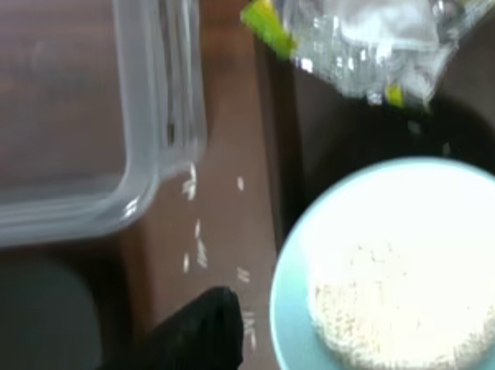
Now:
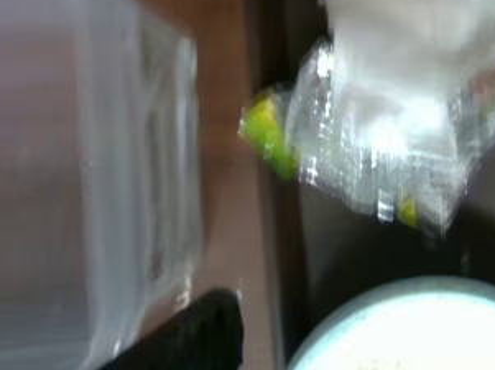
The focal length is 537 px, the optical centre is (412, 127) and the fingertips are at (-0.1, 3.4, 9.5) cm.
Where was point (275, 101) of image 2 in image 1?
out of view
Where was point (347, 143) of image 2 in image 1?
[339, 35]
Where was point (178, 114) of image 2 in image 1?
[183, 7]
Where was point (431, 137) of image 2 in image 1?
[414, 28]
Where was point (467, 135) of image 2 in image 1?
[447, 25]
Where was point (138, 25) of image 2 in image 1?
out of view
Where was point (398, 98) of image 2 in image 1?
out of view
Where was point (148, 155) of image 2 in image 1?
[162, 31]
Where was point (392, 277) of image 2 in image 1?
[380, 158]
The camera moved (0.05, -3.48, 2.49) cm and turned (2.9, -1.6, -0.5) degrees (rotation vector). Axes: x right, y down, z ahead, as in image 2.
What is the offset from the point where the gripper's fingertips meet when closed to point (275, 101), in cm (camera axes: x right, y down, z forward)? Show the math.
In image 1: out of view, so can't triangulate
Depth ≈ 20.3 cm
Right of the camera = (x - centre x) × depth / focal length = (275 - 412) × 20.3 / 537 = -5.2 cm
Down from the camera = (y - centre y) × depth / focal length = (101 - 127) × 20.3 / 537 = -1.0 cm
From the fingertips = (right, down, depth) - fingertips = (-5.2, -1.0, 20.3) - (-0.1, 3.4, 9.5) = (-5.1, -4.4, 10.8) cm
If I closed now, would that point be between the fingertips? no
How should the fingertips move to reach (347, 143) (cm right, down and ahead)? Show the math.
In image 1: (339, 35)
Lens distortion: small
With the camera's turn undone = (339, 35) rotated by (-2.9, 1.6, 0.5) degrees = (355, 62)
Disparity in y = 62 - 143 = -81 px
Pixels from centre = 62 - 127 = -65 px
Depth = (focal length × move down - pixels from centre × move ahead) / disparity = (537 × (-3.48) - (-65) × 2.49) / (-81) = (-1868.76 - (-161.85)) / (-81) = -1706.91 / (-81) = 21.1 cm
Right of the camera = (x - centre x) × depth / focal length = (347 - 412) × 21.1 / 537 = -2.6 cm
Down from the camera = (y - centre y) × depth / focal length = (143 - 127) × 21.1 / 537 = 0.6 cm
From the fingertips = (right, down, depth) - fingertips = (-2.6, 0.6, 21.1) - (-0.1, 3.4, 9.5) = (-2.5, -2.8, 11.6) cm
If I closed now, would that point be between the fingertips? no
